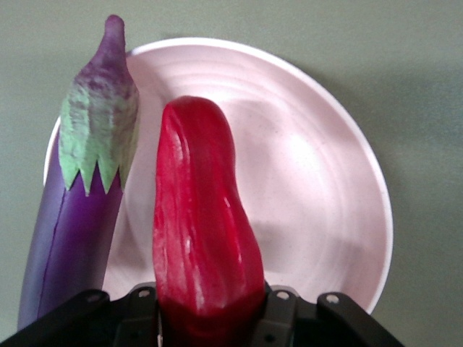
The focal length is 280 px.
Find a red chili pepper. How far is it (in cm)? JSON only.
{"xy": [199, 217], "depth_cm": 10.3}
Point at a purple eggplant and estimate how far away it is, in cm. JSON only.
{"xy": [69, 225], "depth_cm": 13.0}
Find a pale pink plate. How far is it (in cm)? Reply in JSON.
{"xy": [325, 181], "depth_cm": 14.8}
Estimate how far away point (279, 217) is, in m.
0.16
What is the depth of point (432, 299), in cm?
15.7
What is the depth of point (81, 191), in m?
0.13
